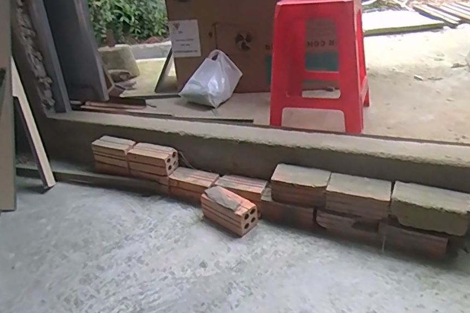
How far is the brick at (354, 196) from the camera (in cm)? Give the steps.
Edge pixels: (326, 191), (390, 202)
Actual span ≈ 18.8 cm
Apparent span = √((390 - 326)² + (202 - 191)²) = 65 px
Focal length ≈ 390 px
Depth = focal length × actual span / apparent span = 390 × 18.8 / 65 = 112.8 cm
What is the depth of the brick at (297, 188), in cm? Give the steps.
Edge pixels: (270, 181), (325, 190)
Actual span ≈ 17.4 cm
Apparent span = √((325 - 270)² + (190 - 181)²) = 56 px
Depth = focal length × actual span / apparent span = 390 × 17.4 / 56 = 121.2 cm
